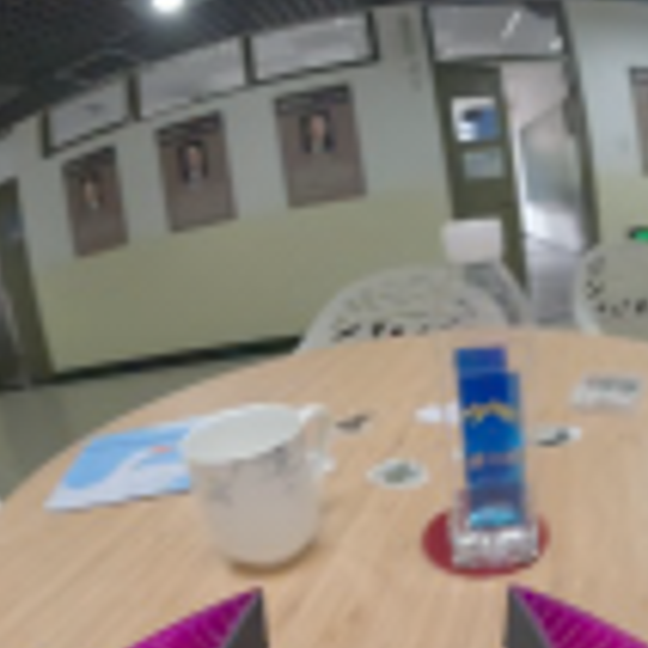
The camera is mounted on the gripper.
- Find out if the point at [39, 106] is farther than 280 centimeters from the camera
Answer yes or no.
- Yes.
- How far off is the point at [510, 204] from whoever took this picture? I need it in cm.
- 377.4 centimeters.
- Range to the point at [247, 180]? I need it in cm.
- 403.1 centimeters.
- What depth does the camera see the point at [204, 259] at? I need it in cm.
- 424.7 centimeters.
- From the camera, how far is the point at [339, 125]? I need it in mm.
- 3812 millimeters.
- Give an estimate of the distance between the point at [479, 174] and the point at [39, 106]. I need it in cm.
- 386.7 centimeters.
